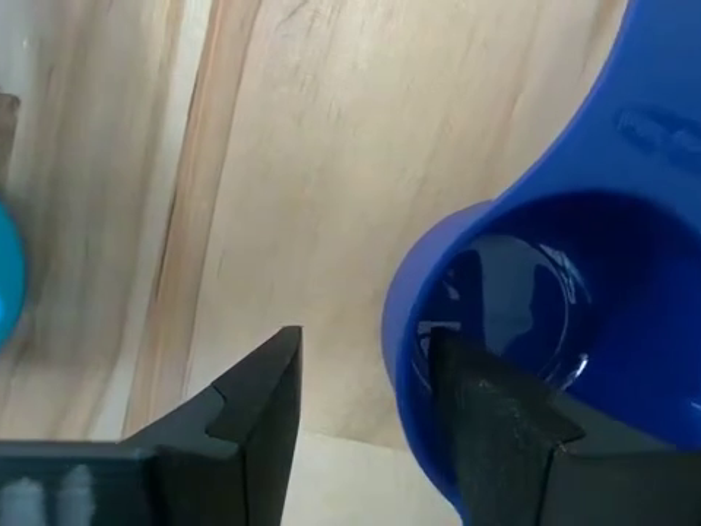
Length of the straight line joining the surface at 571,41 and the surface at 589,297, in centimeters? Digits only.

7.4

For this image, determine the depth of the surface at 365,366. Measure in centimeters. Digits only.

14.6

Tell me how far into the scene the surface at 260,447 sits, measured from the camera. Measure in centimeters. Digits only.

6.4

